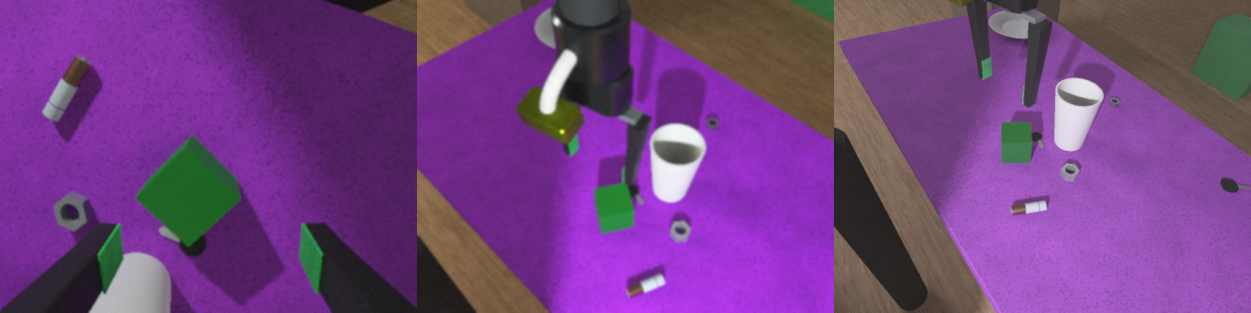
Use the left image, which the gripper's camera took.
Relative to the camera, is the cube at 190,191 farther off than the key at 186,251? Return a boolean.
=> False
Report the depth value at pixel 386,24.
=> ~9.6 in.
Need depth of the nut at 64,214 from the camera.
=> ~10.9 in.
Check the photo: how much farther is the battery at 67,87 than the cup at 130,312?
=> ~2.0 in.
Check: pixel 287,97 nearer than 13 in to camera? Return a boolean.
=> True
